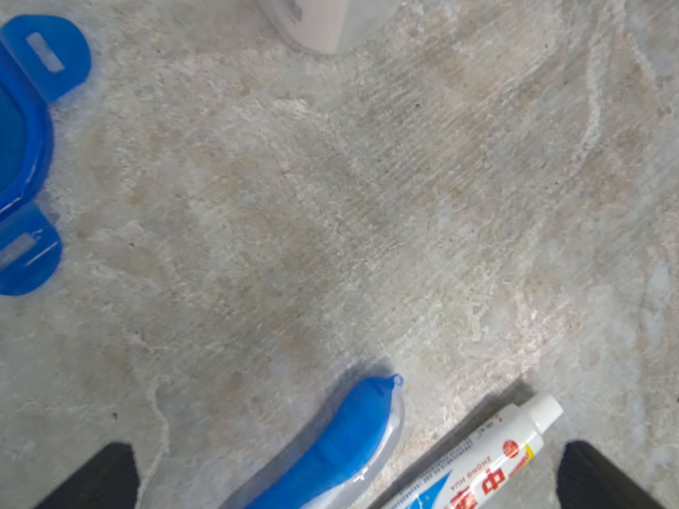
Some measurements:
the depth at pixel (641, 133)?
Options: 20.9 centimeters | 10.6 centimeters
20.9 centimeters
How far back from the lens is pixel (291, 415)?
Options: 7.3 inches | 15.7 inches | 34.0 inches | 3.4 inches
7.3 inches
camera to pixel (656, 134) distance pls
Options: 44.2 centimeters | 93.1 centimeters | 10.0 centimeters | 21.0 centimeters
21.0 centimeters
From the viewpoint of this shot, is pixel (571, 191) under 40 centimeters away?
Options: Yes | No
Yes
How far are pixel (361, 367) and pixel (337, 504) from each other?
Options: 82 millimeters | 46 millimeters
46 millimeters
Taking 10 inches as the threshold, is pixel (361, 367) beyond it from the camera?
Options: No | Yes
No
